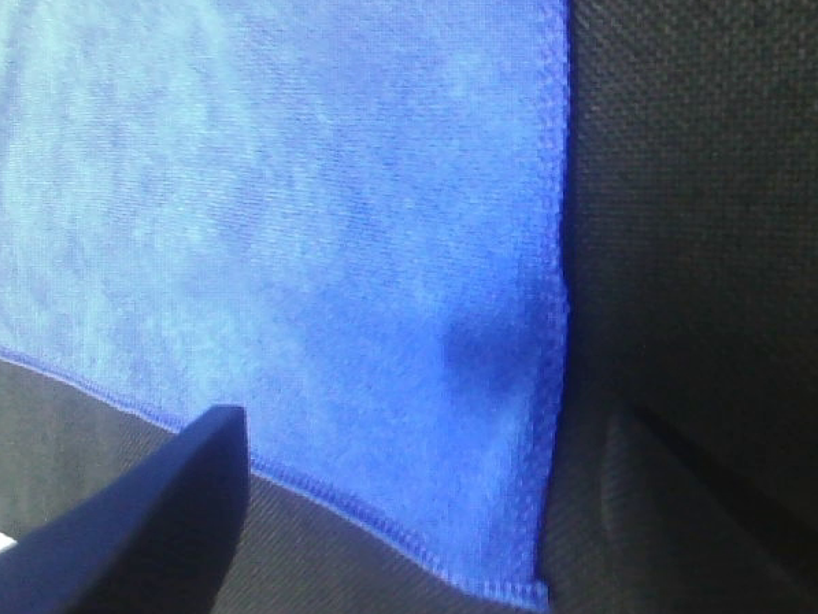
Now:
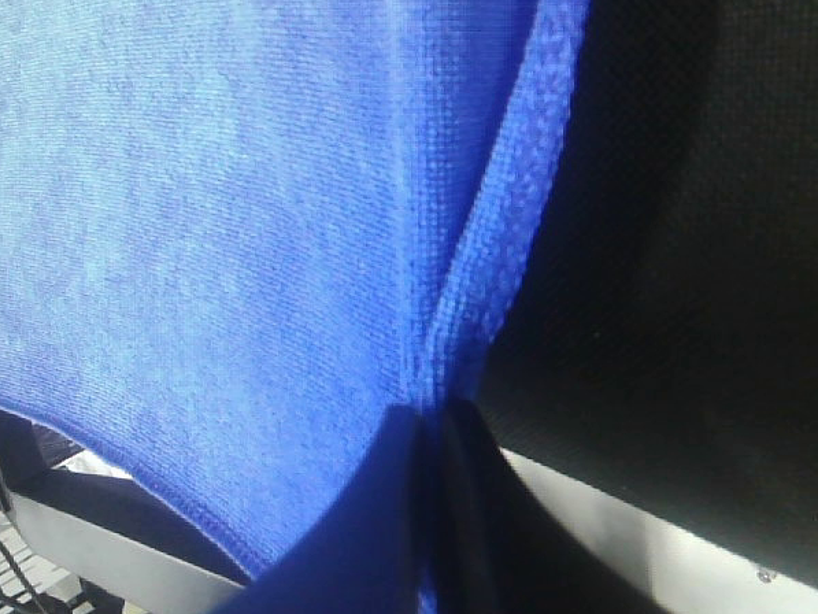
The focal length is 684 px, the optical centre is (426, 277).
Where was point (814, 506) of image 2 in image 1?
out of view
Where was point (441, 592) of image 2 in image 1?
on the gripper
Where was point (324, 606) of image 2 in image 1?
on the gripper
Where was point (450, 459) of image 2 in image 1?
on the gripper
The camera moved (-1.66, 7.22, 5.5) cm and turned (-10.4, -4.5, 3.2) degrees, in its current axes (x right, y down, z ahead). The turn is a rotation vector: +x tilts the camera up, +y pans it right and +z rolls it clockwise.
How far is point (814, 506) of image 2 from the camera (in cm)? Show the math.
Same point in image 1: out of view, so can't triangulate
Depth by eye ≈ 12.8 cm
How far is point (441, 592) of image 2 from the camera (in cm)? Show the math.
Same point in image 1: it moves with the camera, so can't triangulate
Depth by eye ≈ 10.3 cm
